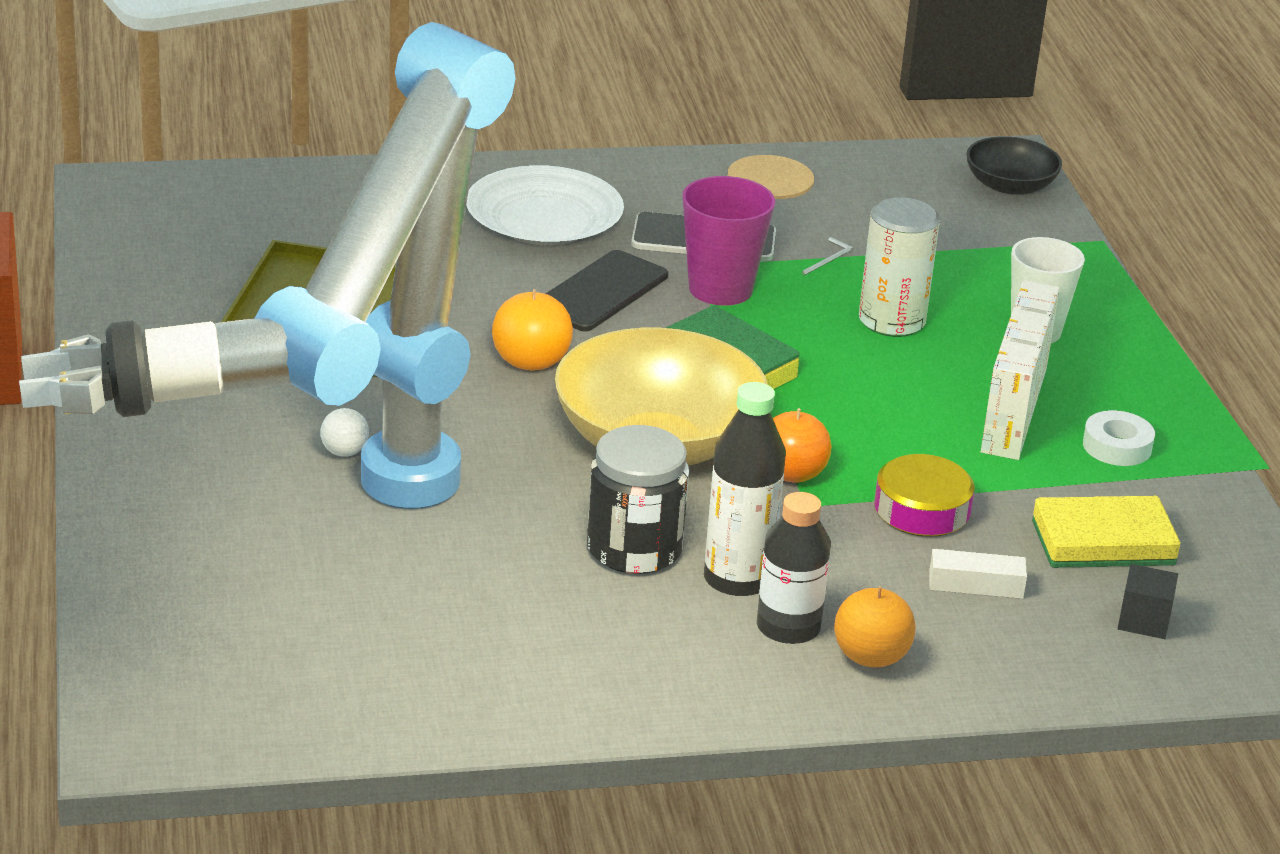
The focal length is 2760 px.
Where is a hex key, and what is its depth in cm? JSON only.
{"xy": [830, 258], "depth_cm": 279.3}
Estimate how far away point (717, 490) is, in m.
2.270
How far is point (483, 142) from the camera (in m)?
4.525
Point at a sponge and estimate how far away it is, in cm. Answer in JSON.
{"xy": [1105, 531], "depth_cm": 238.0}
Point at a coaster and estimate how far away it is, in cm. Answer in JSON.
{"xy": [775, 174], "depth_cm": 293.9}
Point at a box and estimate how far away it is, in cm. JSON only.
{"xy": [1020, 370], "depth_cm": 246.5}
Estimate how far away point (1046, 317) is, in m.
2.546
